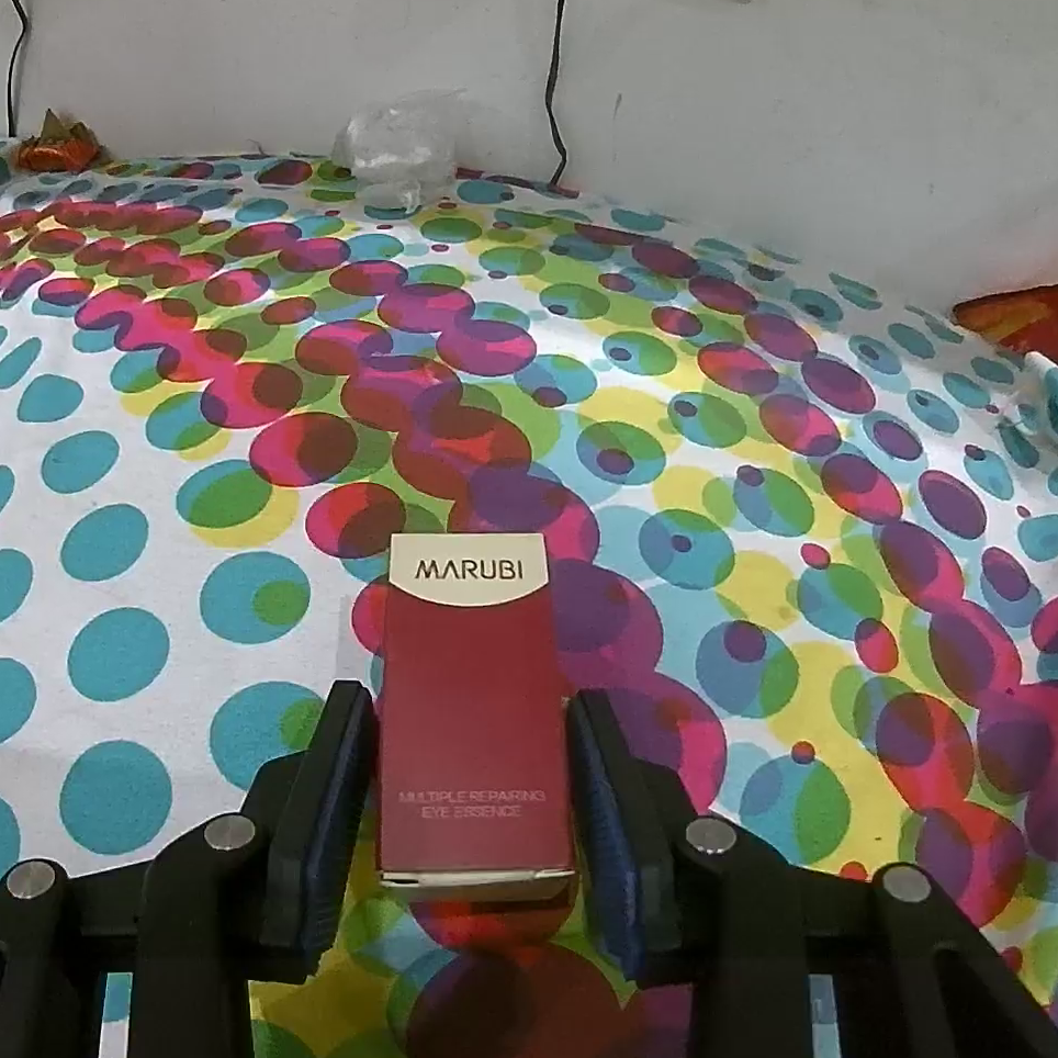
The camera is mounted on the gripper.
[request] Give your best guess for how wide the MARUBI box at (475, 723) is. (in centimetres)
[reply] around 2.7 cm
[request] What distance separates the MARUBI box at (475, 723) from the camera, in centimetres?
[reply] around 9.5 cm
